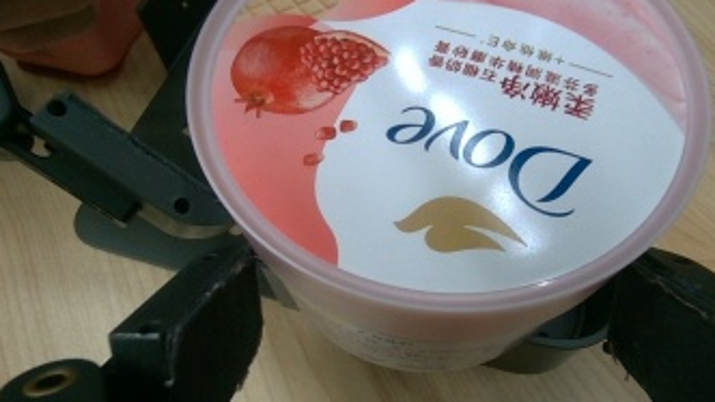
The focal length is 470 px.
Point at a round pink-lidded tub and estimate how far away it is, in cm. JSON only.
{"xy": [451, 136], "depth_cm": 7.2}
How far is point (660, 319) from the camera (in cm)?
7.8
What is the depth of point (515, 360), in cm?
16.6
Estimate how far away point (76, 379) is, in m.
0.059
